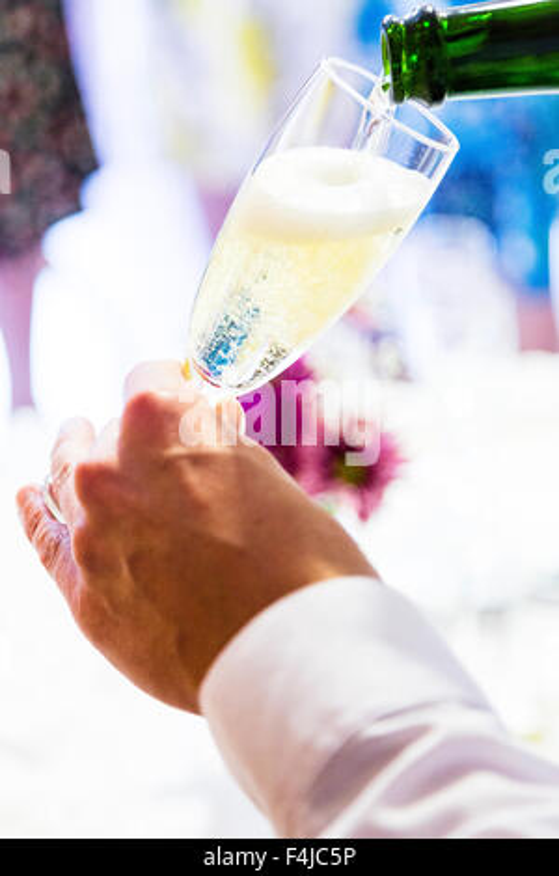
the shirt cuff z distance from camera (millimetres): 543
